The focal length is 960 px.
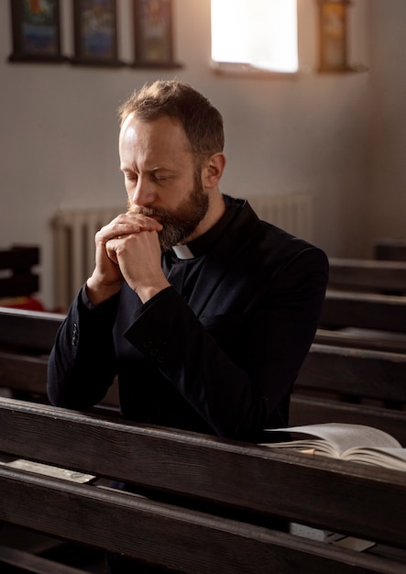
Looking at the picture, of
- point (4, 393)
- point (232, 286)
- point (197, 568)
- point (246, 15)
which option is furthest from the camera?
point (246, 15)

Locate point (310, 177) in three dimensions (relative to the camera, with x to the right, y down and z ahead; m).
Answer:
(0.95, -0.97, 8.49)

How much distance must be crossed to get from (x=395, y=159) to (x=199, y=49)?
254 centimetres

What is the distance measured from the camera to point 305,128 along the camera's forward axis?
27.5 feet

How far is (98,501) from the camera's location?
177 cm

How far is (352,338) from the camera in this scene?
304 centimetres

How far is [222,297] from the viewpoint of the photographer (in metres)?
2.00

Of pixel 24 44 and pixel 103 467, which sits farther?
pixel 24 44

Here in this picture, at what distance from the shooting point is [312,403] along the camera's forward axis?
280 cm

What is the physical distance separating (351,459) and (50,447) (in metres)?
0.61

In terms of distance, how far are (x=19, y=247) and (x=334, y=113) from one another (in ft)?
13.2

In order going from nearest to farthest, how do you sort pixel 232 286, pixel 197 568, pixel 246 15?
pixel 197 568
pixel 232 286
pixel 246 15

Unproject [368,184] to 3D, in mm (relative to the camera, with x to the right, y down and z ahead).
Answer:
(1567, -965, 9070)

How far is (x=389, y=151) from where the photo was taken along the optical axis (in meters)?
8.97

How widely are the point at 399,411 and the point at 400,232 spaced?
655 centimetres

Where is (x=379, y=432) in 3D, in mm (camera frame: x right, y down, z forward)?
(331, 272, 1798)

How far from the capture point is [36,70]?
6.13 meters

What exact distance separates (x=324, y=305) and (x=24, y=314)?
115cm

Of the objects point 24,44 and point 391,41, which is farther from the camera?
point 391,41

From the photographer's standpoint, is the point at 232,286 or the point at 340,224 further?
the point at 340,224

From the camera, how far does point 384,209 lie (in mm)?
9031

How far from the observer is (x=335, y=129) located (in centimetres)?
867

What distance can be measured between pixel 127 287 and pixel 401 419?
0.91m
